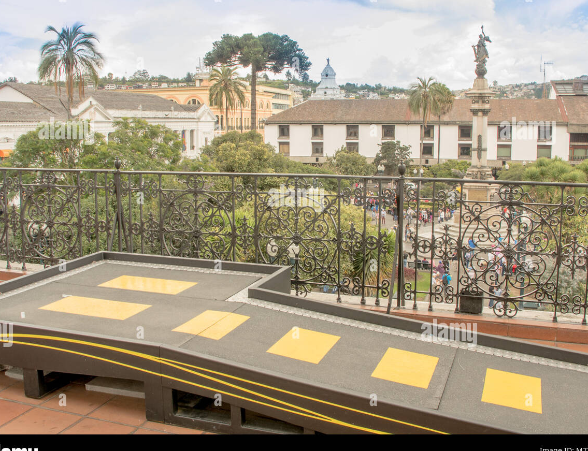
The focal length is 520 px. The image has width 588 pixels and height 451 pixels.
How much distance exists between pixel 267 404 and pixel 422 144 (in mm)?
52040

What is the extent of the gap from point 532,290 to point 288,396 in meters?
2.91

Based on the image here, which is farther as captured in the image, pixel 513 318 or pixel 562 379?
pixel 513 318

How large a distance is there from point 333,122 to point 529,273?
52.1 metres

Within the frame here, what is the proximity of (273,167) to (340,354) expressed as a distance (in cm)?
3505

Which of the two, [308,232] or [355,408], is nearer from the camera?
[355,408]

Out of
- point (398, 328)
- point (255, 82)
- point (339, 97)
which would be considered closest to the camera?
point (398, 328)

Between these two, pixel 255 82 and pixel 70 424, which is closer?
pixel 70 424

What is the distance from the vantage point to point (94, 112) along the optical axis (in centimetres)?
3489

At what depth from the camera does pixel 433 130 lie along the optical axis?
171 ft

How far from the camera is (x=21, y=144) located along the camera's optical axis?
70.3ft

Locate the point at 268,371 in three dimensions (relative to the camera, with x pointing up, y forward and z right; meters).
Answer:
(-0.76, 2.69, -0.13)

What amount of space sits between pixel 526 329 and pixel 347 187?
1.97 m

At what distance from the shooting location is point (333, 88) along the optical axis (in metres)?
75.7

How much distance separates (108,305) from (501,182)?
329 centimetres

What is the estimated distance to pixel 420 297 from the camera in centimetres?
1413

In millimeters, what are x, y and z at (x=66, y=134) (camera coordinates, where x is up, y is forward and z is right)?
(4038, 23006, -10148)

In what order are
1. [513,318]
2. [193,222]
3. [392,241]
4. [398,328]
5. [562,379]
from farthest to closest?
[392,241] → [193,222] → [513,318] → [398,328] → [562,379]

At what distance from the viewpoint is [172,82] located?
71.8m

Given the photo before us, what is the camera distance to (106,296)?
4006 mm

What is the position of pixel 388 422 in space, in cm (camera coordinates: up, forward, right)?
(-95, 249, 45)

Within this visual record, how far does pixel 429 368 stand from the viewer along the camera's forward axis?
3031 millimetres

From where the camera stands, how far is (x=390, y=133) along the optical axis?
53586 mm
